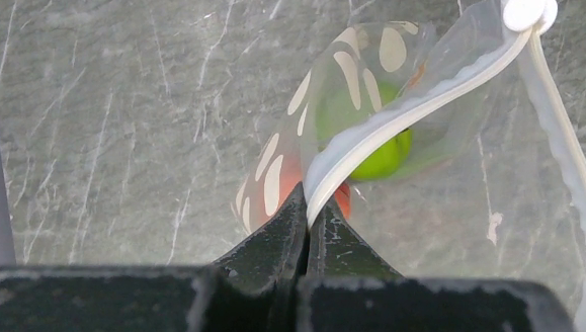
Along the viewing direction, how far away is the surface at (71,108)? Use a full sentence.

The surface at (71,108) has a depth from the camera of 48.4cm.

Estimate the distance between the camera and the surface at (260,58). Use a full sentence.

By my estimate, the surface at (260,58) is 45.2cm from the camera.

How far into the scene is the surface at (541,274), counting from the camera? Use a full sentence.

The surface at (541,274) lies at roughly 42.6cm from the camera.

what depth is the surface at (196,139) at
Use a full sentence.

The z-distance from the camera to the surface at (196,139) is 46.7cm.

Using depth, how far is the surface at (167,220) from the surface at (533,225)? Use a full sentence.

The Euclidean distance from the surface at (167,220) to the surface at (533,225) measures 37.8cm.

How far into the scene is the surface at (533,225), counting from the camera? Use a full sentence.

By my estimate, the surface at (533,225) is 42.4cm from the camera.

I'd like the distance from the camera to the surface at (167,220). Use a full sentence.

The depth of the surface at (167,220) is 47.6cm.

